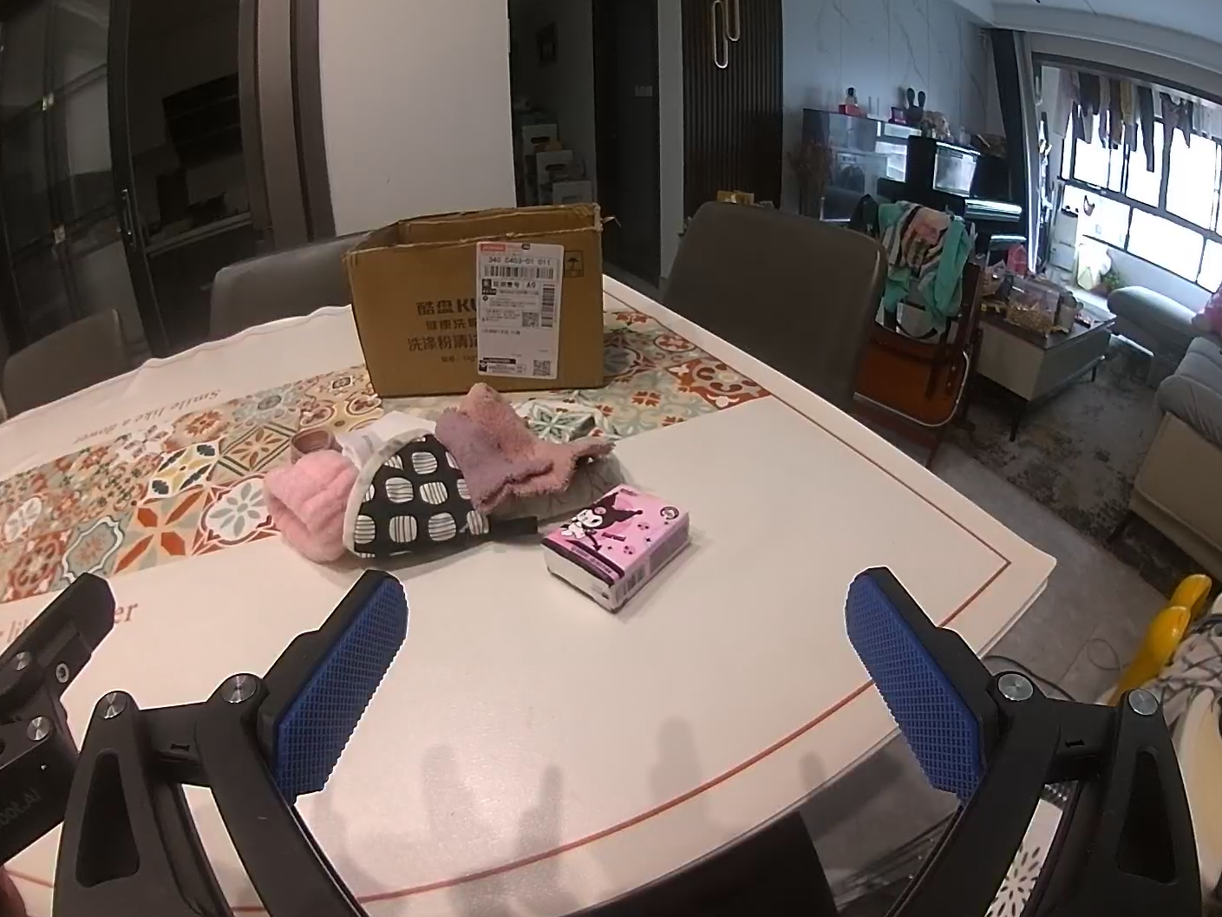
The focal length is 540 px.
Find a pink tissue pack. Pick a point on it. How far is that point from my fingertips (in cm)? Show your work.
Where the fingertips would meet: pixel (629, 564), depth ≈ 12.9 cm
Pink tissue pack: pixel (617, 546), depth ≈ 28.0 cm
Ahead = object depth - fingertip depth = 28.0 - 12.9 = 15.1 cm
Right of the fingertips ≈ -0.5 cm
Down from the fingertips ≈ 3.2 cm
Distance = √(ahead² + right² + down²) = √(15.1² + (-0.5)² + 3.2²) = 15.4 cm
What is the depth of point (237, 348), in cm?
64.9
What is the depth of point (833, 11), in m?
2.41
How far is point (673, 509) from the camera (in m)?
0.30
